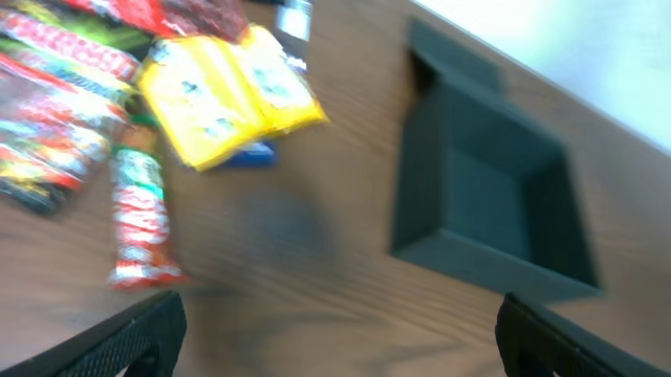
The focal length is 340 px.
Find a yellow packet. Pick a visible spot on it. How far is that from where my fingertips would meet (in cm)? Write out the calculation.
Where the fingertips would meet: pixel (334, 309), depth ≈ 9.5 cm
Yellow packet: pixel (192, 83), depth ≈ 26.1 cm
Forward = object depth − fingertip depth = 26.1 − 9.5 = 16.6 cm
Right of the fingertips ≈ -11.1 cm
Down from the fingertips ≈ -11.5 cm
Total distance = √(forward² + right² + down²) = √(16.6² + (-11.1)² + (-11.5)²) = 23.0 cm
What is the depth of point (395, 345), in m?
0.296
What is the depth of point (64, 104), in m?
0.240
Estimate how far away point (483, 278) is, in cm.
33.7
